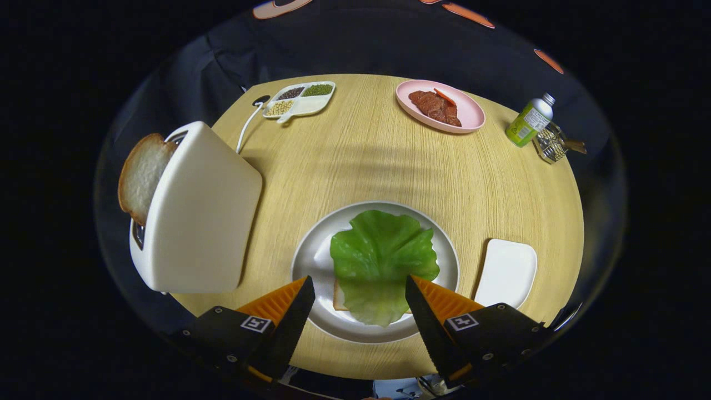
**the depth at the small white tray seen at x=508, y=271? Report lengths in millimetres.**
205mm.

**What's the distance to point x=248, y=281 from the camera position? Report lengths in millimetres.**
221mm.

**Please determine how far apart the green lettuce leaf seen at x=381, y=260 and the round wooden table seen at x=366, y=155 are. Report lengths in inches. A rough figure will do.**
8in.

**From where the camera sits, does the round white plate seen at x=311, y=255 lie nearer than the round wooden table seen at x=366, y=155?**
Yep.

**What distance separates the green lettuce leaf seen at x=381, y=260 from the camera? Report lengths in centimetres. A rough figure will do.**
20cm.

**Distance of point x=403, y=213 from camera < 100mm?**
Nope.

